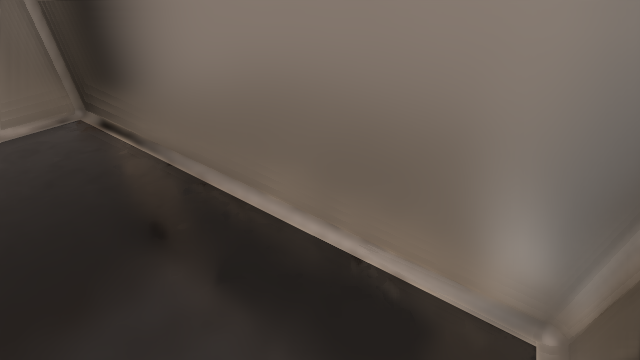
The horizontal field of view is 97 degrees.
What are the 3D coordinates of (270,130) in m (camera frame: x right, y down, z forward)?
(-0.047, -0.047, 0.272)

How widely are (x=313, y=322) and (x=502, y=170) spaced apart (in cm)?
16.8

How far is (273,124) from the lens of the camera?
0.872 ft

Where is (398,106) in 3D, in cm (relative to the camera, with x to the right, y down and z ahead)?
(5.3, -5.0, 19.4)

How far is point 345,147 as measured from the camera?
0.234 meters

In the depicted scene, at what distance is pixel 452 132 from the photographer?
0.599 feet

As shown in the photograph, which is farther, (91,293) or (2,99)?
(2,99)

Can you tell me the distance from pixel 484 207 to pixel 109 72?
47.0 cm

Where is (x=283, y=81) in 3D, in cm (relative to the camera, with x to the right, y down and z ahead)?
(-3.0, -8.1, 23.6)

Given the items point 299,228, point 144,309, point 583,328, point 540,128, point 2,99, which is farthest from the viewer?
point 2,99

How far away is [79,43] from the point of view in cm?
39.4

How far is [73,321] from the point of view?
8.25 inches

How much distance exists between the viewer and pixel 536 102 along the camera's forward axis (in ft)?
0.499

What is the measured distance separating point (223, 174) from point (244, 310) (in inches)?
7.06

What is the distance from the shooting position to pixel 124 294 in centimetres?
22.9

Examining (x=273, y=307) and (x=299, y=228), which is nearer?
(x=273, y=307)

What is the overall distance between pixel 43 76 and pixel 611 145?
662mm

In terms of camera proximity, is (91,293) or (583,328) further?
(91,293)

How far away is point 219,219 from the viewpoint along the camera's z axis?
302 millimetres

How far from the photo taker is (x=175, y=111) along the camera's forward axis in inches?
13.58

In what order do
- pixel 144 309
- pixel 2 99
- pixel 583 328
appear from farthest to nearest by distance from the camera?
1. pixel 2 99
2. pixel 144 309
3. pixel 583 328

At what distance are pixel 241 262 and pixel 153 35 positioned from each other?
251mm

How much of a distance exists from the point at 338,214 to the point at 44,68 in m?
0.513
